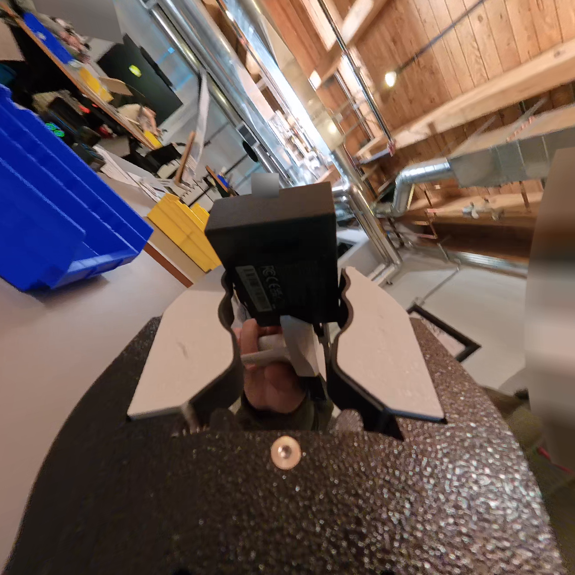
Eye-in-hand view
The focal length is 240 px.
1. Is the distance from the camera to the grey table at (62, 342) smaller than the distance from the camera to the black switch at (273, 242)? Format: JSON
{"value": false}
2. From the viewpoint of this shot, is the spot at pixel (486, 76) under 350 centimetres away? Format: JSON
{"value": true}
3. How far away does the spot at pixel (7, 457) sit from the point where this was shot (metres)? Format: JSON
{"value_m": 0.169}
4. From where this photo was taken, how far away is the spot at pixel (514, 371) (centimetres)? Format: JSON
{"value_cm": 218.6}
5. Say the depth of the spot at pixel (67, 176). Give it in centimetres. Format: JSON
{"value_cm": 40.3}
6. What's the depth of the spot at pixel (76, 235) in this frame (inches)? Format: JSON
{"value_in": 9.9}
